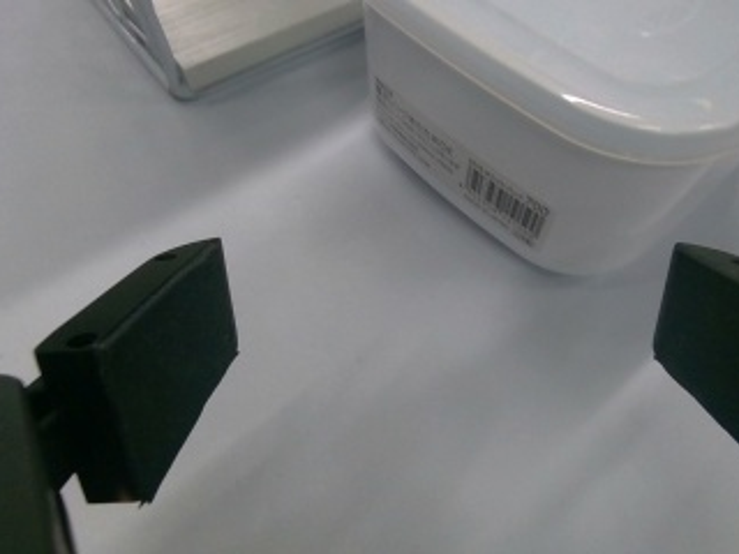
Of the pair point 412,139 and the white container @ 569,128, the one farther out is point 412,139.
